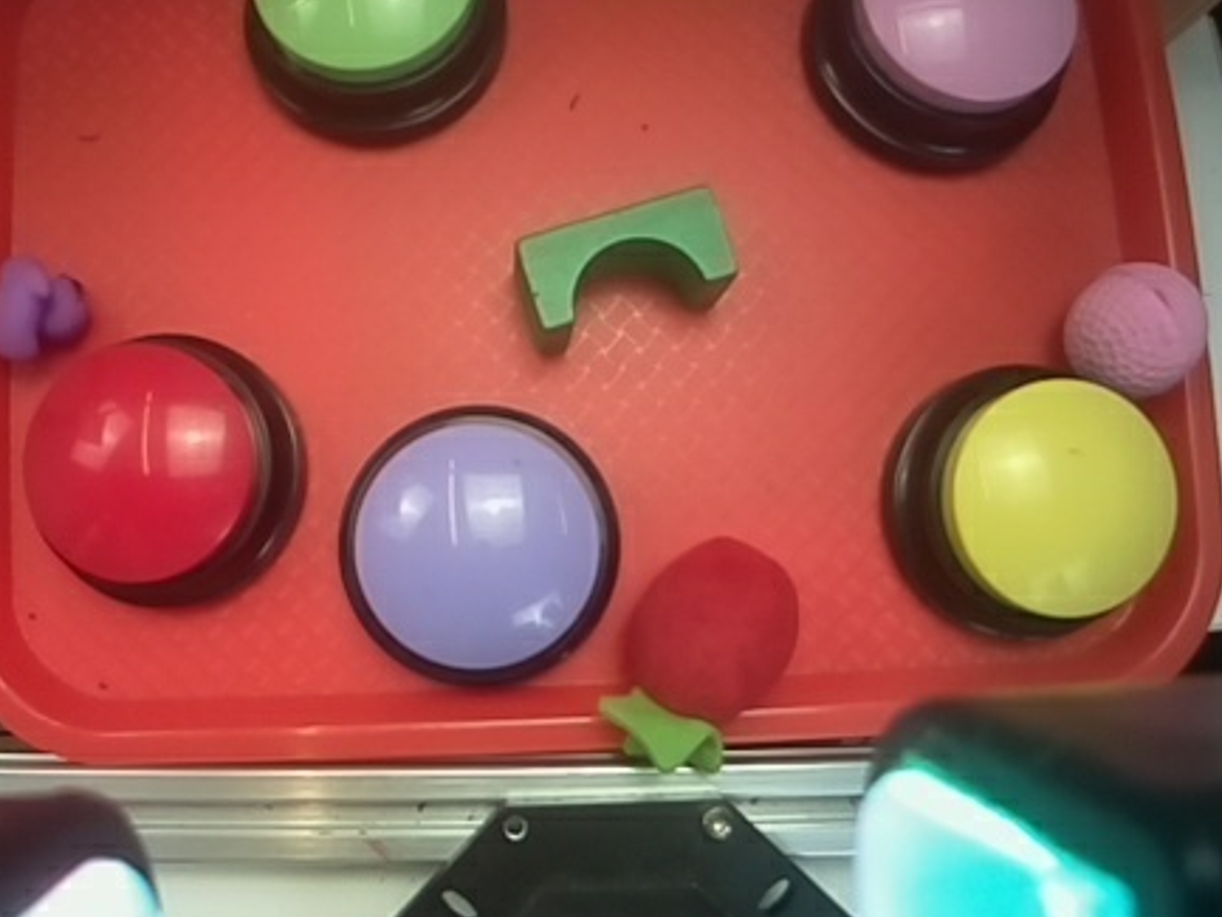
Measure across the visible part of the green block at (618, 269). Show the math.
Actual span ≈ 6.3 cm
Edges: (527, 296), (730, 237)
Apparent span = √((730 - 527)² + (296 - 237)²) = 211 px
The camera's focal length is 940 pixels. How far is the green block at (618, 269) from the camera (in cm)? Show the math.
Distance = focal length · actual span / apparent span = 940 · 6.3 / 211 = 28.1 cm
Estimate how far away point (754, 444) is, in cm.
30.6
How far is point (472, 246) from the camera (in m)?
0.310
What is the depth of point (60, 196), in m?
0.311
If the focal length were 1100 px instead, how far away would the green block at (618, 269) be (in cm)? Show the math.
Distance = focal length · actual span / apparent span = 1100 · 6.3 / 211 = 32.8 cm
